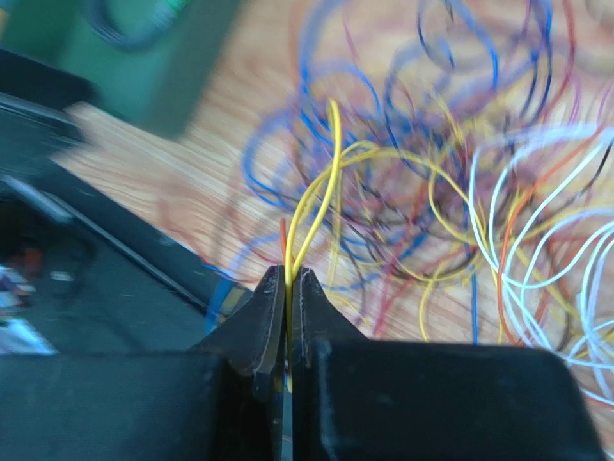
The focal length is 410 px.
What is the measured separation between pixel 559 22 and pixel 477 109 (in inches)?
2.84

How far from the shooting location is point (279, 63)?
1.098 ft

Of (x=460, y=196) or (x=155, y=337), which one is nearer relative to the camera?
(x=460, y=196)

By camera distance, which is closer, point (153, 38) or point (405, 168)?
point (405, 168)

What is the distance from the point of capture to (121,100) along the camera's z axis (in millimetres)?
387

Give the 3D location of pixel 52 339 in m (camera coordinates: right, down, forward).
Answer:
(-0.246, 0.105, 0.384)

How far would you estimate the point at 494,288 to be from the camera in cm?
26.6

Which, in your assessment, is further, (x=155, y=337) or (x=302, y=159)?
(x=155, y=337)

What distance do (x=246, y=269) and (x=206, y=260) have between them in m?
0.039

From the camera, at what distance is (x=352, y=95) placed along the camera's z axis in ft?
1.018

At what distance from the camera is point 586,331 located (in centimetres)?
24.6

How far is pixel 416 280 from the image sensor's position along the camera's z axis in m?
0.281

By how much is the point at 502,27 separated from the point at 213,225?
0.255m

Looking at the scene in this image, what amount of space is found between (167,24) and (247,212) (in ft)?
0.635

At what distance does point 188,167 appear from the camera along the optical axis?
1.167ft

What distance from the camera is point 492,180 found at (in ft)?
0.886

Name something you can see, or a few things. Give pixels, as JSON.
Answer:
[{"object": "single yellow cable", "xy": [325, 202]}]

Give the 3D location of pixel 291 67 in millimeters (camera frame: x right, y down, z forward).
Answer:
(-13, -131, 331)
